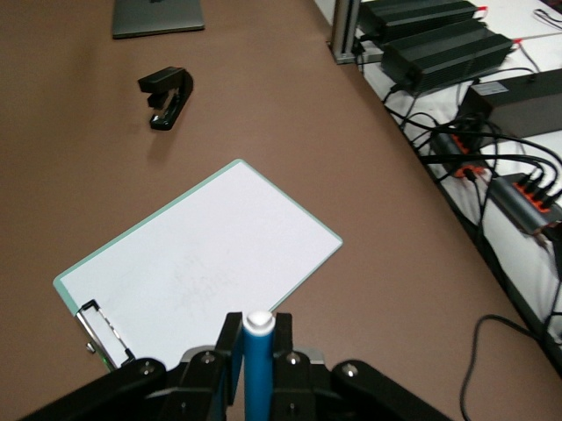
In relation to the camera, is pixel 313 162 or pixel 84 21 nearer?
pixel 313 162

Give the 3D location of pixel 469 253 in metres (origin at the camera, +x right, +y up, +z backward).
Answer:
(0.252, -0.057, -0.456)

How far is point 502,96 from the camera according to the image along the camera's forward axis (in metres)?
0.55

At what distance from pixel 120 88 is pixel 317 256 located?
1.704ft

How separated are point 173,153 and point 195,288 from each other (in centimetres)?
24.7

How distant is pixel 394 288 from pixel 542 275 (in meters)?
0.20

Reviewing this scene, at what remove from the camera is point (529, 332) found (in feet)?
1.28

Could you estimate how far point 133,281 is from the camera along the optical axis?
16.62 inches

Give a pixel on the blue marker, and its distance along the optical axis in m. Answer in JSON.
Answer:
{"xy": [258, 368], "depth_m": 0.156}

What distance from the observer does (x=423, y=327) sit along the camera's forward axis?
39.7 centimetres

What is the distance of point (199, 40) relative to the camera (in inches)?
30.49

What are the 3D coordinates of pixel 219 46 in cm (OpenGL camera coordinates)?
(-14.2, 37.4, -76.0)

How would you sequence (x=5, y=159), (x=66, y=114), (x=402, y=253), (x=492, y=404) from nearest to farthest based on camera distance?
(x=492, y=404), (x=402, y=253), (x=5, y=159), (x=66, y=114)

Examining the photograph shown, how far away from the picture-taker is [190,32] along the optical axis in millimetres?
798

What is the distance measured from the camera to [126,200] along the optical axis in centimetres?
50.0

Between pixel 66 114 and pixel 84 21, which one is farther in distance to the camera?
pixel 84 21

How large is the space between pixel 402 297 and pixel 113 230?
1.293 feet

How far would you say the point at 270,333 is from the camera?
15.5 centimetres
